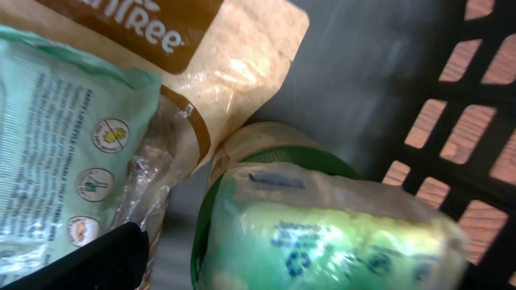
is the gripper right of the small teal packet at 79,104
Answer yes or no.
yes
Determine if the end effector, advanced 40 millimeters along its pointing direction, would still be short of the small teal packet at 79,104. Answer yes or no.
no
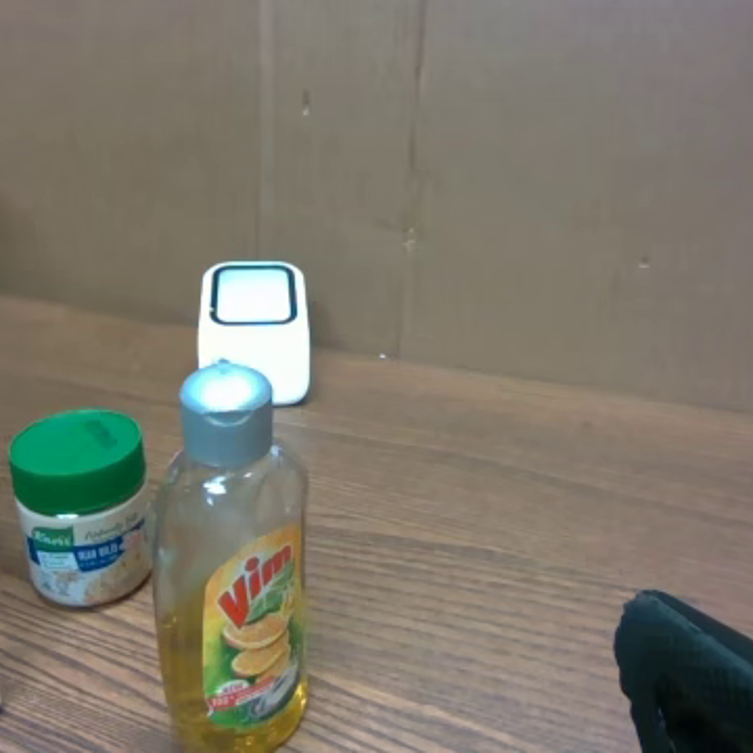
is the gripper right of the green-lidded jar at 76,452
Answer yes or no.
yes
Determine if the end effector, advanced 300 millimeters along its pointing direction, would still be short of the yellow bottle at 229,511. Answer yes or no.
no
